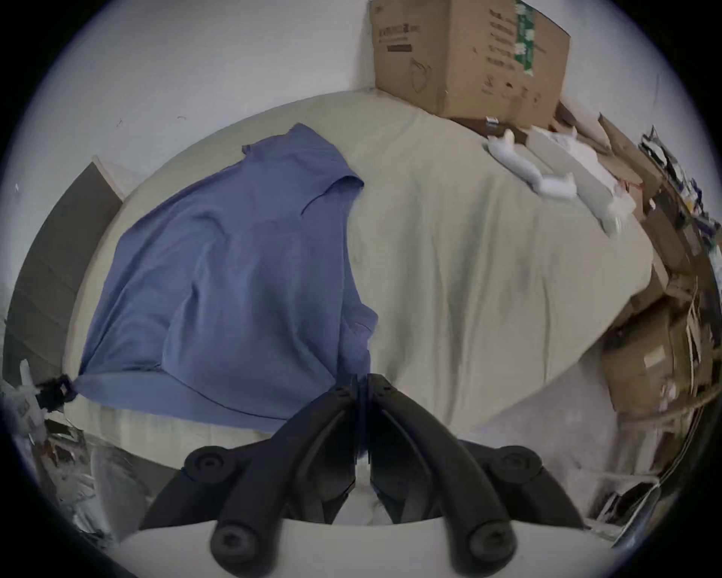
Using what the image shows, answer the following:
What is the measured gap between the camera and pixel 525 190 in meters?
0.260

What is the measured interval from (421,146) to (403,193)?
166mm

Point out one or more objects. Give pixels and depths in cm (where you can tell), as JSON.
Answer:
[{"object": "blue shirt", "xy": [234, 273], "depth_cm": 21.3}, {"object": "cardboard box", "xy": [468, 55]}, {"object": "pale green bed", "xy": [468, 255], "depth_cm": 20.0}]

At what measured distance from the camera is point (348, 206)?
0.247m

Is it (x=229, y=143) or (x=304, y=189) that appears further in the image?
(x=229, y=143)

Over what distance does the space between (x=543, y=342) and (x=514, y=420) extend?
3.06 inches

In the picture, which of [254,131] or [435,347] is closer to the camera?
[435,347]

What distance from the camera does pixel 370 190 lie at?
0.260 meters

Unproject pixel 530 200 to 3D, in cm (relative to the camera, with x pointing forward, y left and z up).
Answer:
(24.7, -26.5, 13.9)

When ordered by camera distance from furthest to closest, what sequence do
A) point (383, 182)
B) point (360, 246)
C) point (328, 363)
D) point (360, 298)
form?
point (383, 182) → point (360, 246) → point (360, 298) → point (328, 363)

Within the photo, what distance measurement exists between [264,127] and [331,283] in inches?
25.25

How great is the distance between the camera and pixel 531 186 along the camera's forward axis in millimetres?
269

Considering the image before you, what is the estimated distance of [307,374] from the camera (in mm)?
158

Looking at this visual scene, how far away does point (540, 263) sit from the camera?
0.190m

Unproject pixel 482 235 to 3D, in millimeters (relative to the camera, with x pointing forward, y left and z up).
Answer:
(212, -137, 61)

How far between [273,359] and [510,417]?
211 millimetres

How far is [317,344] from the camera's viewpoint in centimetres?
16.7

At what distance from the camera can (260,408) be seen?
150 millimetres
